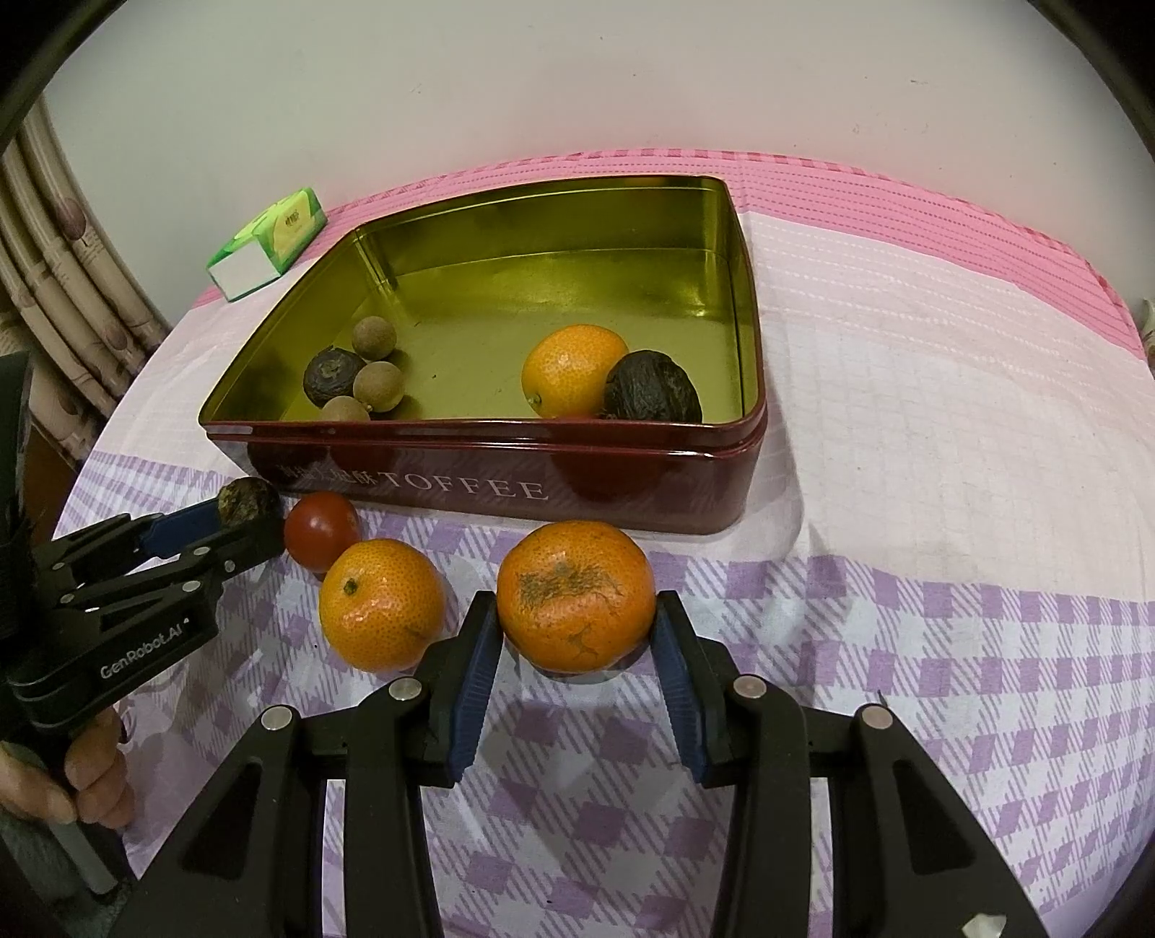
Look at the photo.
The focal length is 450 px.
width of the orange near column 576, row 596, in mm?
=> 40
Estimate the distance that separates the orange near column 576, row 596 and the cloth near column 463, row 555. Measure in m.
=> 0.061
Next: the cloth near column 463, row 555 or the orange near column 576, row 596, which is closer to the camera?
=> orange
